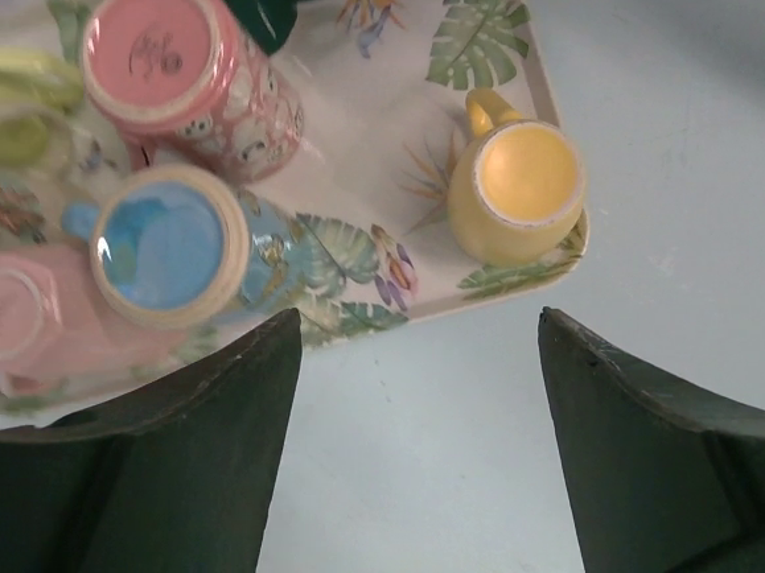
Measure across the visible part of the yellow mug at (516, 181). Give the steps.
True span ≈ 7.0 cm
Edge pixels: (455, 170), (584, 194)
Span in pixels = √((584 − 455)² + (194 − 170)²) = 131 px
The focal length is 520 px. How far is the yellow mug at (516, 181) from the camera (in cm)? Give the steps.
Distance from the camera = focal length × true span / span in pixels = 520 × 7.0 / 131 = 27.8 cm
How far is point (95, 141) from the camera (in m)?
0.384
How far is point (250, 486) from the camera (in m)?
0.107
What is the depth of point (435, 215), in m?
0.362
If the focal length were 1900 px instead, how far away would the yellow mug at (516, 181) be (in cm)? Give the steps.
Distance from the camera = focal length × true span / span in pixels = 1900 × 7.0 / 131 = 101.5 cm
